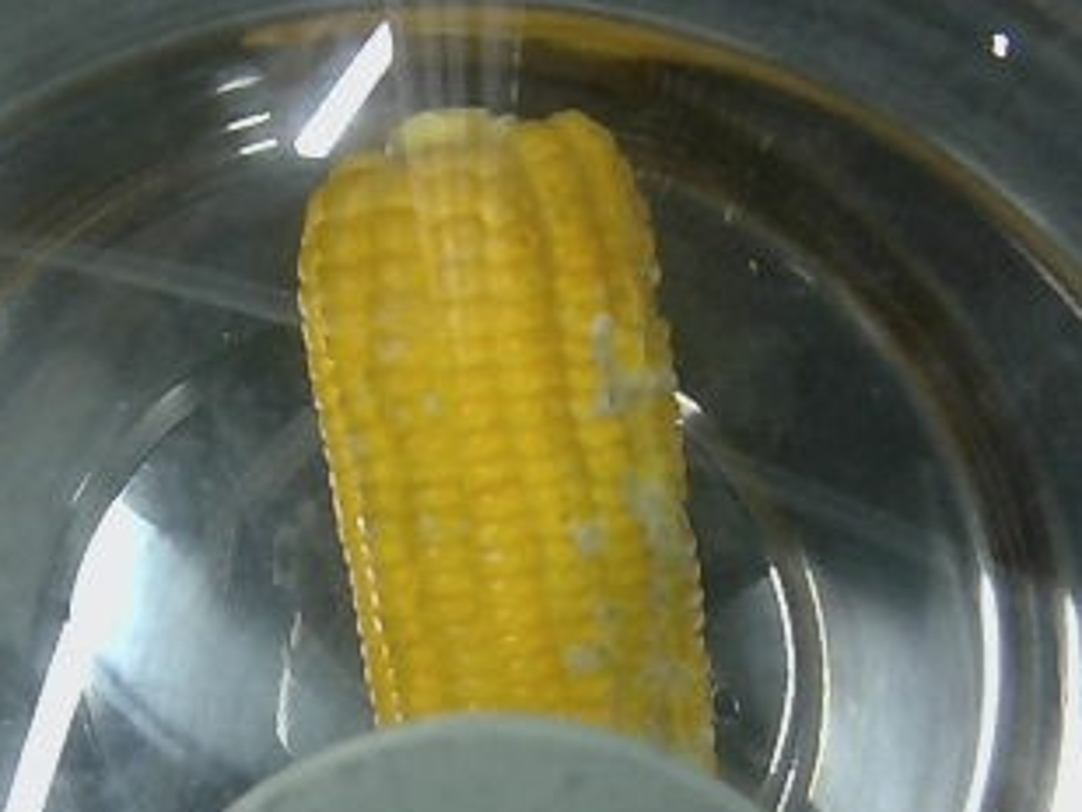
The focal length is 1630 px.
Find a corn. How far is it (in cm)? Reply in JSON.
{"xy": [505, 460], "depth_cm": 21.9}
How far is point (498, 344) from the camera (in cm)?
21.6
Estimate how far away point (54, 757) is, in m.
0.266
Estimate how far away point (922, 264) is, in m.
0.214
